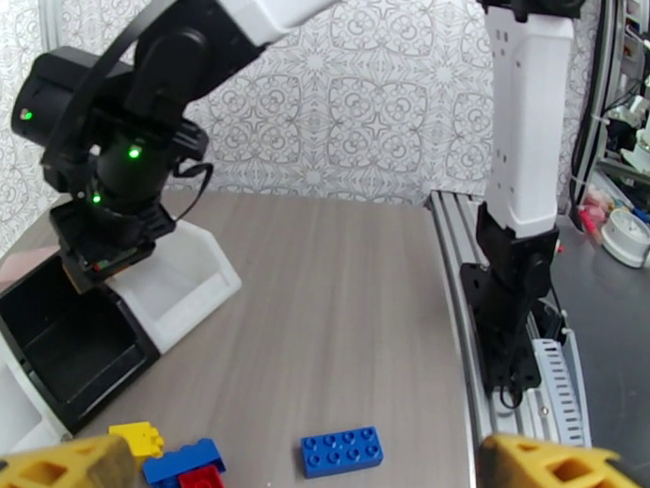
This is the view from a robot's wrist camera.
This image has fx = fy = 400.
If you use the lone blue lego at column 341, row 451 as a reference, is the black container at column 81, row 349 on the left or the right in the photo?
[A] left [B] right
A
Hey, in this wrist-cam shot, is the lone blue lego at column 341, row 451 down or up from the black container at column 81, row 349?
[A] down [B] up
A
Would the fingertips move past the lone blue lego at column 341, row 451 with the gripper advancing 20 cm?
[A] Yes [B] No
A
